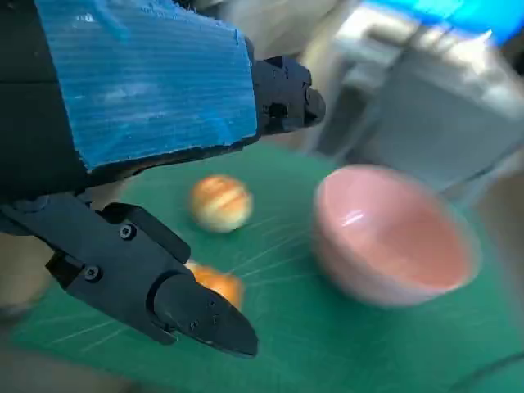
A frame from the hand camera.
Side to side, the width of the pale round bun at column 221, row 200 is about 3.1 in.
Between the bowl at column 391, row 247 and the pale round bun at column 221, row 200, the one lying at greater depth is the bowl.
